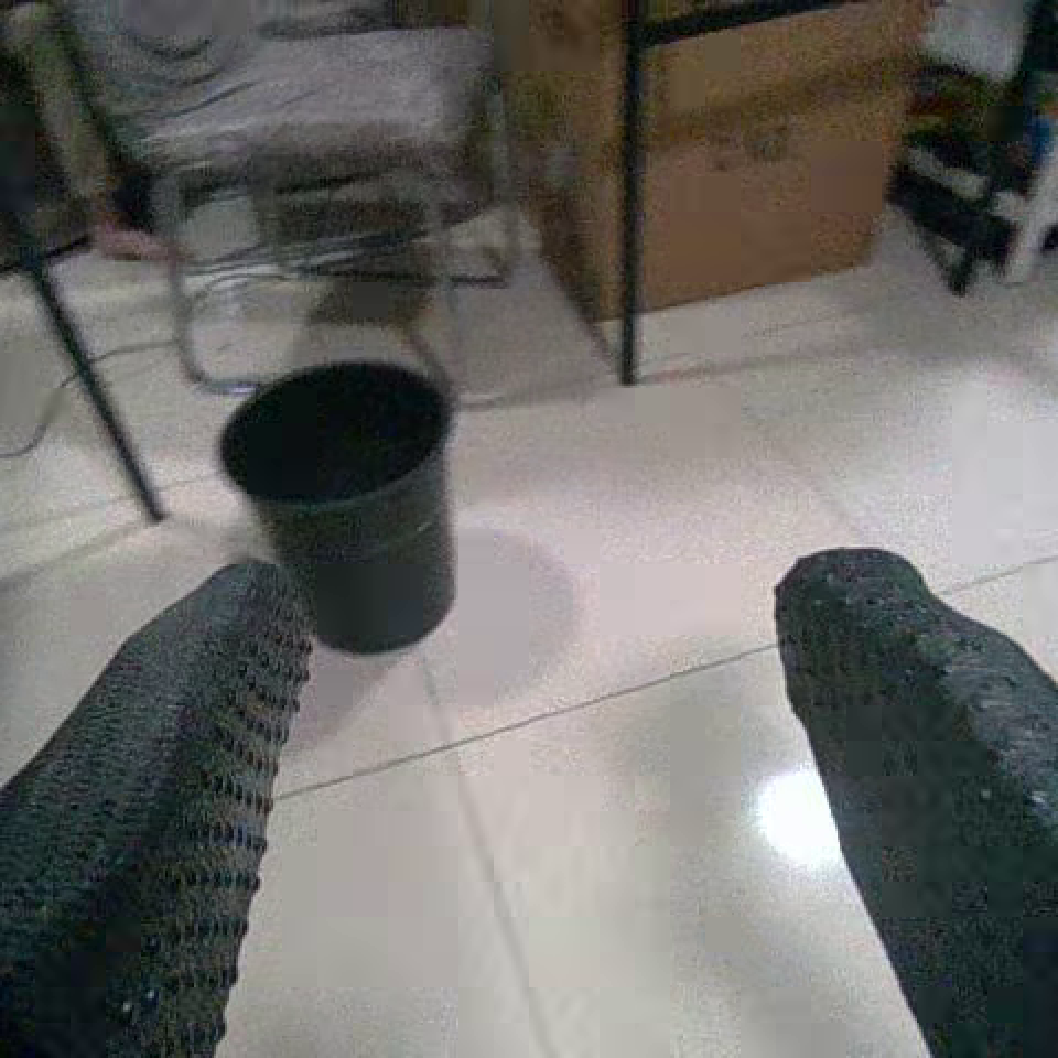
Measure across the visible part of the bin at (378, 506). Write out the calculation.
Actual span ≈ 19.8 cm
Endpoints: (254, 510), (450, 504)
Span in pixels = √((450 − 254)² + (510 − 504)²) = 196 px
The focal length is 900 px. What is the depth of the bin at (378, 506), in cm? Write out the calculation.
Depth = focal length × actual span ÷ span in pixels = 900 × 19.8 ÷ 196 = 90.9 cm
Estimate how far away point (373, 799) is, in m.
0.908
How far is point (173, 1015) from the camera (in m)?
0.066
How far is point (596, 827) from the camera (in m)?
0.866
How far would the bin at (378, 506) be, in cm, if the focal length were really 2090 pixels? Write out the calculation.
Depth = focal length × actual span ÷ span in pixels = 2090 × 19.8 ÷ 196 = 211.1 cm
